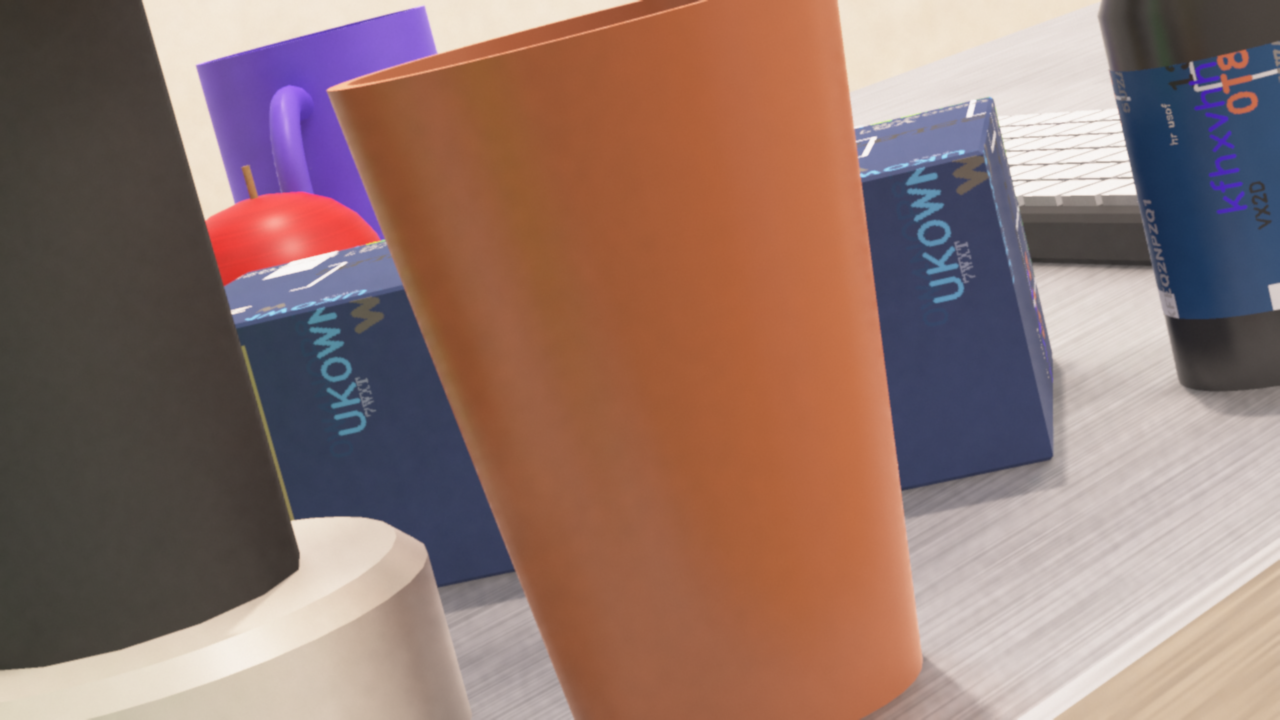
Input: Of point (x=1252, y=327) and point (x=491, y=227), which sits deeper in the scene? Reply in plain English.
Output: The farther one is point (x=1252, y=327).
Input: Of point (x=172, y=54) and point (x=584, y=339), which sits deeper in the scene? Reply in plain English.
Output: The farther one is point (x=172, y=54).
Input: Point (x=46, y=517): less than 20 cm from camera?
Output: no
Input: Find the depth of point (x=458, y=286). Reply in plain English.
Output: I'd estimate 35.9 cm.
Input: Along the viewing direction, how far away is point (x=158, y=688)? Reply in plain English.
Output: Approximately 36.0 cm.
